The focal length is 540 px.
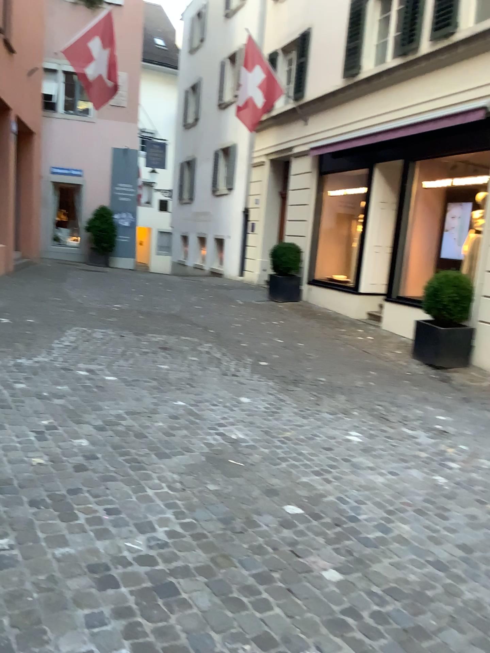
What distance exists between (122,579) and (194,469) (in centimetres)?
113

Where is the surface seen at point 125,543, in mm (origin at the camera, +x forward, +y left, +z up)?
(2250, 494, -931)

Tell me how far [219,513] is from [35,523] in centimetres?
86

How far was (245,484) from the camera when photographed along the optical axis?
3057 millimetres

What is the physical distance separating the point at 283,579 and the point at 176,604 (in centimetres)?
49

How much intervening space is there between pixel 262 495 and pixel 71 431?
4.19 feet

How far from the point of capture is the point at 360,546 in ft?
8.55

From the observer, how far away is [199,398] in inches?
182

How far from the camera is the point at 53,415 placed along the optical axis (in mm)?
3588

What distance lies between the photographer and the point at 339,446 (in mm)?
4016

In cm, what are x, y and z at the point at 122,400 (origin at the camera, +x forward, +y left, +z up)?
(420, 94, -63)

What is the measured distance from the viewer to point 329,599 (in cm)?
214

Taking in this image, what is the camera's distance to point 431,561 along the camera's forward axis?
8.49 ft

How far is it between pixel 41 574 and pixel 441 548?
1.91 metres

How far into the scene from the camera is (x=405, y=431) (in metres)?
4.70

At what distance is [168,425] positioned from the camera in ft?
12.5

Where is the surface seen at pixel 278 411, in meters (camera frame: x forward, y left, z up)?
(4.63, -0.29, -0.78)
